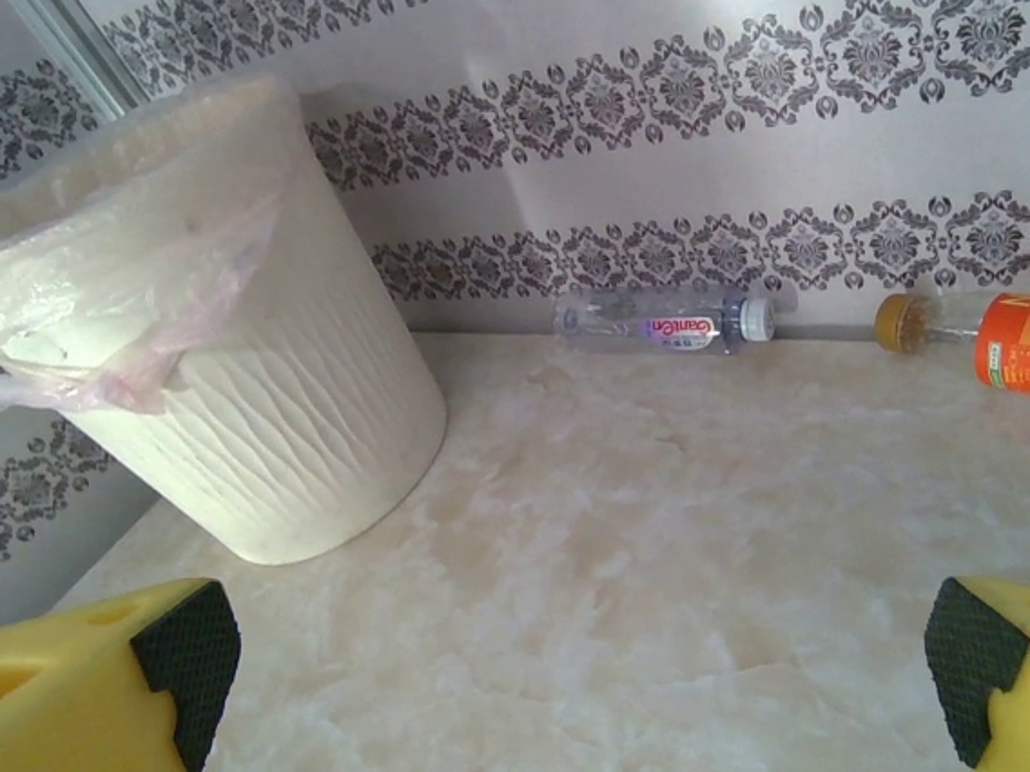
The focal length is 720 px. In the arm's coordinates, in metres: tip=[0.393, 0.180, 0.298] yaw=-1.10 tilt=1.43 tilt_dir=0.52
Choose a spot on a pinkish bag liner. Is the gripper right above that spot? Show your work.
Pinkish bag liner: pixel (173, 310)
Spot straight below the gripper: below the picture
Error right in the picture ≈ -0.259 m
Error up in the picture ≈ 0.287 m
Picture right, in the arm's axes = (cos(yaw), sin(yaw)) = (cos(-1.10), sin(-1.10)) = (0.454, -0.891)
Picture up, in the arm's axes = (-sin(yaw), cos(yaw)) = (0.891, 0.454)
Move = error right × picture right + error up × picture up = -0.259 × (0.454, -0.891) + 0.287 × (0.891, 0.454) = (0.138, 0.361) m
Target = tip + move = (0.393, 0.180) + (0.138, 0.361) = (0.531, 0.541) m
Length of the move = √(0.138² + 0.361²) = 0.386 m
Lined up (within 0.02 m)? 0.386 ≥ 0.02, so no
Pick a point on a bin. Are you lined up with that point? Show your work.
Bin: pixel (238, 394)
Spot straight below the gripper: below the picture
Error right in the picture ≈ -0.274 m
Error up in the picture ≈ 0.303 m
Picture right, in the arm's axes = (cos(yaw), sin(yaw)) = (cos(-1.10), sin(-1.10)) = (0.454, -0.891)
Picture up, in the arm's axes = (-sin(yaw), cos(yaw)) = (0.891, 0.454)
Move = error right × picture right + error up × picture up = -0.274 × (0.454, -0.891) + 0.303 × (0.891, 0.454) = (0.146, 0.382) m
Target = tip + move = (0.393, 0.180) + (0.146, 0.382) = (0.539, 0.562) m
Length of the move = √(0.146² + 0.382²) = 0.409 m
Lined up (within 0.02 m)? 0.409 ≥ 0.02, so no
